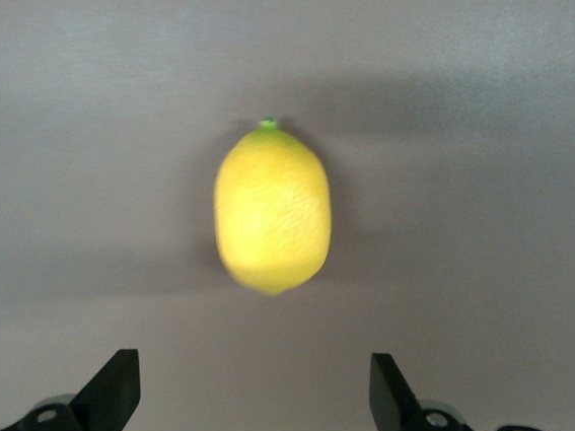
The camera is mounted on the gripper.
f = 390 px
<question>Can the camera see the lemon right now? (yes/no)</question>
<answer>Yes</answer>
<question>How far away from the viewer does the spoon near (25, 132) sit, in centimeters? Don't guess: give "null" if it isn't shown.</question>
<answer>null</answer>
